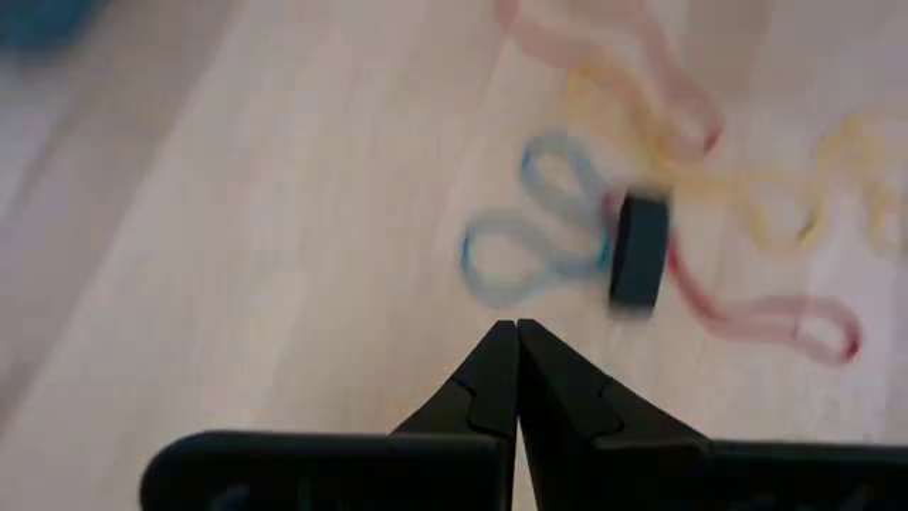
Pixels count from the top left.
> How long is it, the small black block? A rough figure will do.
~5 cm
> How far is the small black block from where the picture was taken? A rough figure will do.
~21 cm
